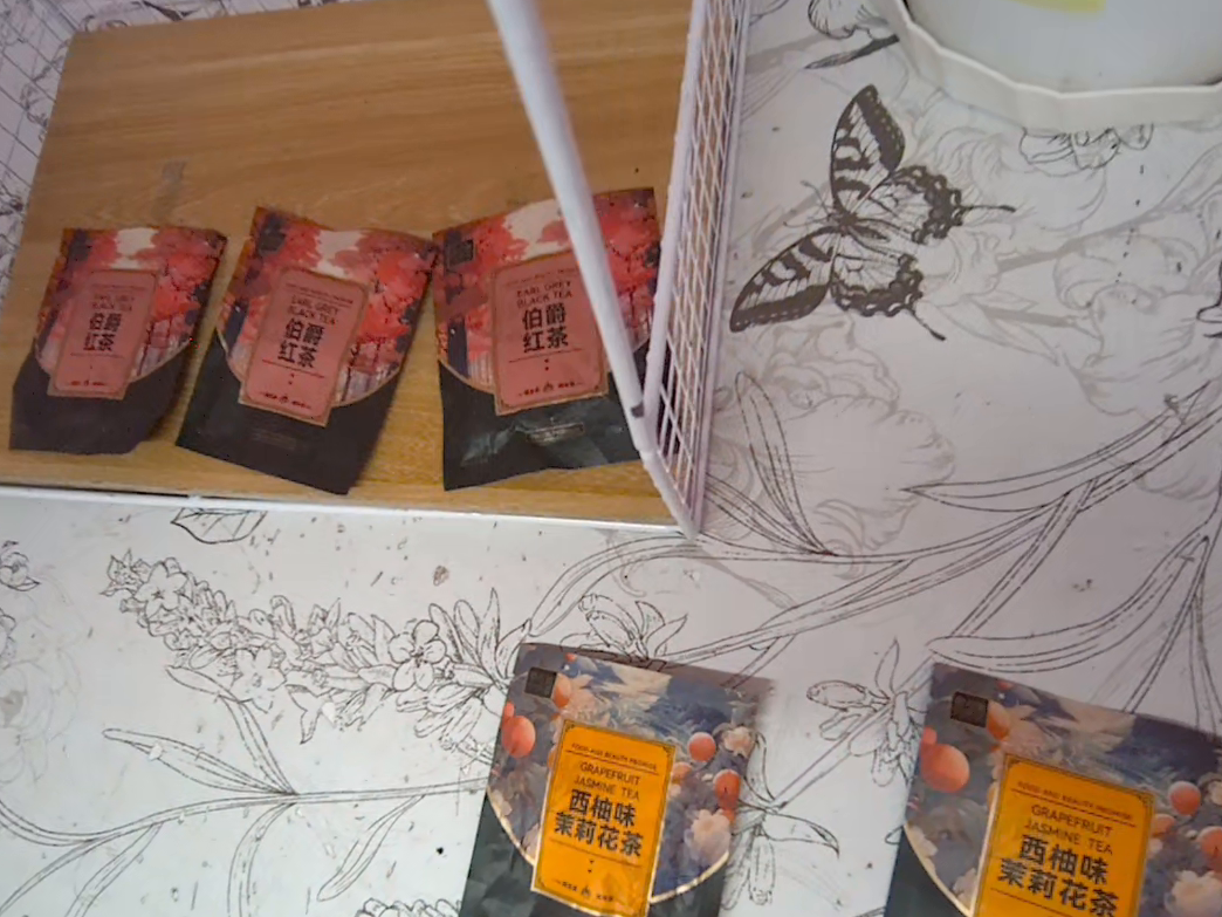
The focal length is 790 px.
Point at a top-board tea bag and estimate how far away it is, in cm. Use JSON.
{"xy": [131, 281], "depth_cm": 30.6}
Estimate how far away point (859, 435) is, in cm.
25.0
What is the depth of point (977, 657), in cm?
23.1
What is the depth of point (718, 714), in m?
0.24
